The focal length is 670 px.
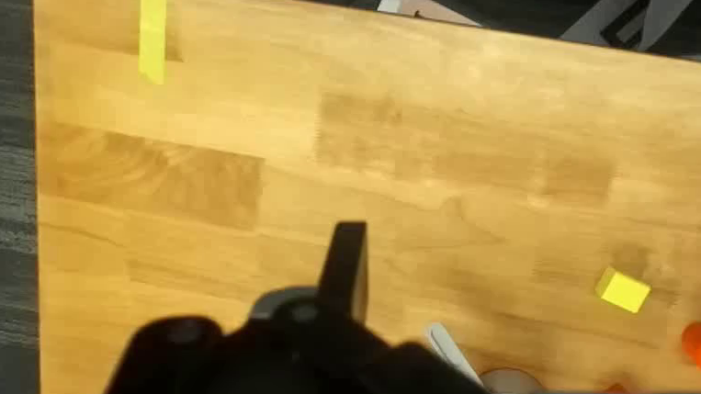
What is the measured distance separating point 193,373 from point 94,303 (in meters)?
0.69

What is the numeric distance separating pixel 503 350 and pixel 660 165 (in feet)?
0.76

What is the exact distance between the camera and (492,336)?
64.7cm

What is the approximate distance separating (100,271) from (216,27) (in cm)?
28.8

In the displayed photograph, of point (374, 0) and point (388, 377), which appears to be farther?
point (374, 0)

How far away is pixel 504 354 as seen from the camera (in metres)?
0.65

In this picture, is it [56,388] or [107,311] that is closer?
[107,311]

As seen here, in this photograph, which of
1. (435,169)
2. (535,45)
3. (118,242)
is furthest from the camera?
(118,242)

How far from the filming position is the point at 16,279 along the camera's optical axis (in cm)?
179.4

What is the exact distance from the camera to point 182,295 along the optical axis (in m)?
0.71

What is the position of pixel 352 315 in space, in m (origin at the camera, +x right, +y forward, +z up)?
(0.001, 0.122, -0.021)

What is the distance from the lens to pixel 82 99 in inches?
26.64

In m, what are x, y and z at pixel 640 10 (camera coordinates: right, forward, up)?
(0.538, 1.190, 0.346)

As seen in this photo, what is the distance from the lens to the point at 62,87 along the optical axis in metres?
0.68

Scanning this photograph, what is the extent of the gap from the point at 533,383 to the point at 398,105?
0.30m

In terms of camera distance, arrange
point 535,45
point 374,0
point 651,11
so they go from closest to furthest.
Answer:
point 535,45 < point 651,11 < point 374,0

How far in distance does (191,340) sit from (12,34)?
1696mm

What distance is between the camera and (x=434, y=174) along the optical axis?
2.014 feet

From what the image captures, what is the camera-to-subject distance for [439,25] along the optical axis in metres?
0.57

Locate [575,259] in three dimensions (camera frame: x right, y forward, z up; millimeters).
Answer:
(207, 605, -58)

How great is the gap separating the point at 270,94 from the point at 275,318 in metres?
0.53

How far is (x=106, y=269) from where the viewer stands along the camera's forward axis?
28.66 inches

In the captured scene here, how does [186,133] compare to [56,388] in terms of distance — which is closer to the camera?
[186,133]
